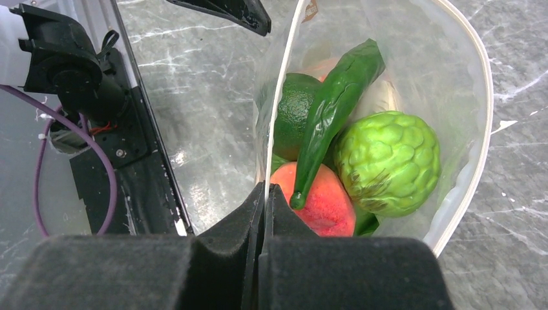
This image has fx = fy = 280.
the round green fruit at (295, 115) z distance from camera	7.4 in
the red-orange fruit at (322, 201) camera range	6.6 in
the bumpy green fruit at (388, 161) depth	6.5 in
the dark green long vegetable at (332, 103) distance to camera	6.7 in
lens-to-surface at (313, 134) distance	6.5 in
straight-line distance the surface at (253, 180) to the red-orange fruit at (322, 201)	8.1 in
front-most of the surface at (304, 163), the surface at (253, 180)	The surface at (304, 163)
